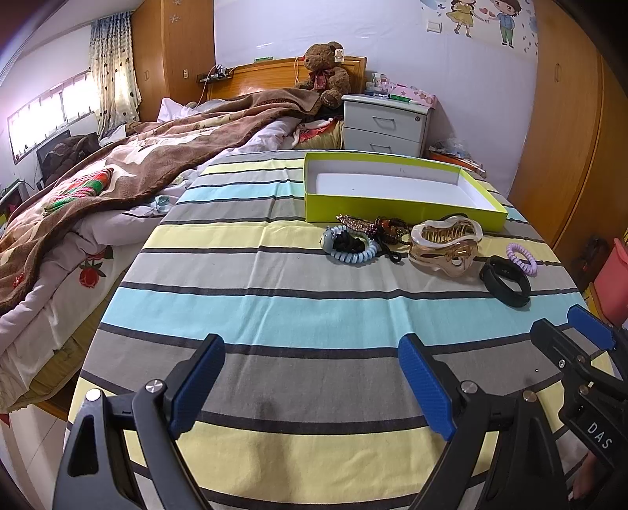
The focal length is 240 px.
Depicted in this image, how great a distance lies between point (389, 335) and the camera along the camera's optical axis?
0.16 m

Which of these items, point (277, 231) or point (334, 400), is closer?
point (334, 400)

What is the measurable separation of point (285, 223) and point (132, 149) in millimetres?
1039

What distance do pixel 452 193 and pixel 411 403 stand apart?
0.33m

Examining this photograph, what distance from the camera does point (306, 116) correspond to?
965 millimetres

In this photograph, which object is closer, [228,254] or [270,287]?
[270,287]

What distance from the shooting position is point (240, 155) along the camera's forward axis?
44.1 cm

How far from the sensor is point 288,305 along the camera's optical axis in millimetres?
180

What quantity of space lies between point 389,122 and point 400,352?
108.8 centimetres

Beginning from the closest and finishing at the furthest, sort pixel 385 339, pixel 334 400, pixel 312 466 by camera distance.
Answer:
pixel 312 466 < pixel 334 400 < pixel 385 339

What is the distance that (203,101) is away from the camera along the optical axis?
162.1 cm

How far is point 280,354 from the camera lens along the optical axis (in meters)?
0.15

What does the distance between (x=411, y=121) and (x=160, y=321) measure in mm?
1109

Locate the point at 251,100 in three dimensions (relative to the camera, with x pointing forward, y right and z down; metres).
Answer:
(1.072, -0.329, -0.944)

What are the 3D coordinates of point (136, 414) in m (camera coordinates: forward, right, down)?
(0.051, -0.055, 0.046)

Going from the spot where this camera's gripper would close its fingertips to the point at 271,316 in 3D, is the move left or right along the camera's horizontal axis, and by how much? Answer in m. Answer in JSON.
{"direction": "left", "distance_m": 0.029}

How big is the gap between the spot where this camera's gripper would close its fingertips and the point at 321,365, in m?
0.03

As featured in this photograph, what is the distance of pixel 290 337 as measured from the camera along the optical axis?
16.1 centimetres

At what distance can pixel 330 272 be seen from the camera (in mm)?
206

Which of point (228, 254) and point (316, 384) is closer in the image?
point (316, 384)

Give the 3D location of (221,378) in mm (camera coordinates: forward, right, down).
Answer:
(136, -57, 70)

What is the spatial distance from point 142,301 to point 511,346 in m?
0.33

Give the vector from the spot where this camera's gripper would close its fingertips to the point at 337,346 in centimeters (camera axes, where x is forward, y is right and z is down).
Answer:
(2.5, 1.9, 1.7)

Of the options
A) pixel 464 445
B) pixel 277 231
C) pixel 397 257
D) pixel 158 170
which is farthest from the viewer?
pixel 158 170

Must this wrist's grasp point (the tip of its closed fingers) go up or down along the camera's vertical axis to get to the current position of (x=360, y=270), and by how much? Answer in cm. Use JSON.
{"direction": "up", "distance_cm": 3.4}

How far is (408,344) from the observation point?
0.10m

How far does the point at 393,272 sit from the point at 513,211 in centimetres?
33.1
